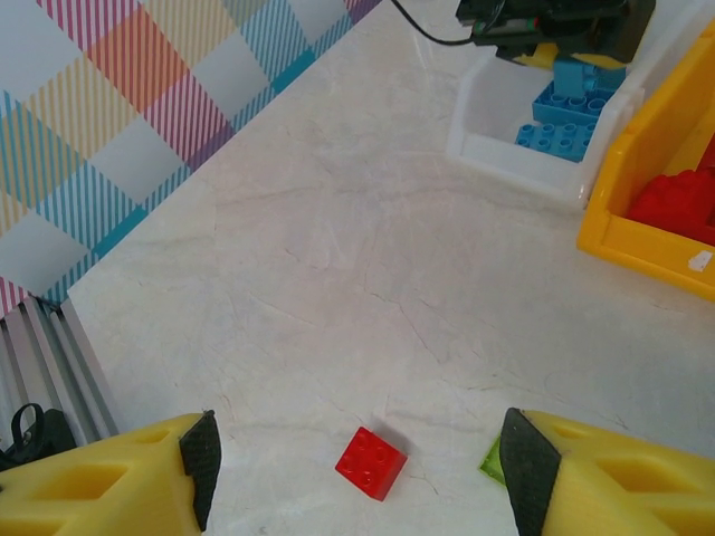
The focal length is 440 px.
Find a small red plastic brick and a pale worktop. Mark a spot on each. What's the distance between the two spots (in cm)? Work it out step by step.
Small red plastic brick: at (371, 461), depth ~ 27.1 cm
Pale worktop: at (335, 257), depth ~ 39.8 cm
Offset across the image ~ 13.3 cm
Depth offset = 39.8 - 27.1 = 12.7 cm
Total distance = sqrt(offset across the image**2 + depth offset**2) = sqrt(13.3**2 + 12.7**2) = 18.4 cm
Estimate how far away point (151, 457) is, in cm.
7.0
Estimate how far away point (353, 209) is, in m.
0.42
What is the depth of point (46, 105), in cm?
48.5
